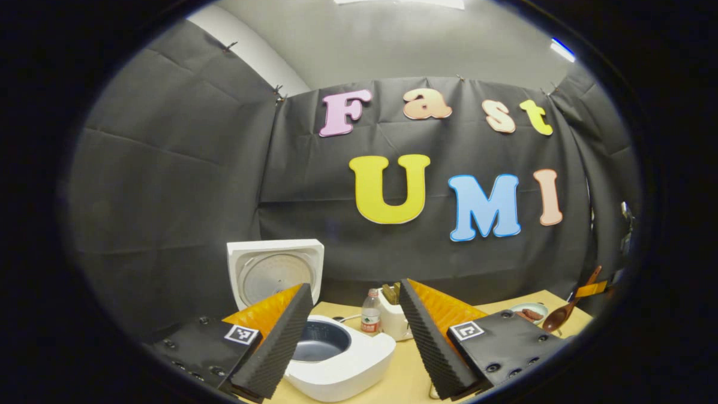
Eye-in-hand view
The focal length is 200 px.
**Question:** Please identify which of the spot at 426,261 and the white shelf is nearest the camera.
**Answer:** Not in the image

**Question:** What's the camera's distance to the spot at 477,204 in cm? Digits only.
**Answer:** 71

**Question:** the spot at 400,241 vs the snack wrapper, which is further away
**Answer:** Snack wrapper not found

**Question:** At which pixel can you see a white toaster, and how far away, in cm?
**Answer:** 393,318, 47 cm

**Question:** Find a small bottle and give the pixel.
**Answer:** 370,311

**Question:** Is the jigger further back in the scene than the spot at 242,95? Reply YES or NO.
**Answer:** Jigger not found

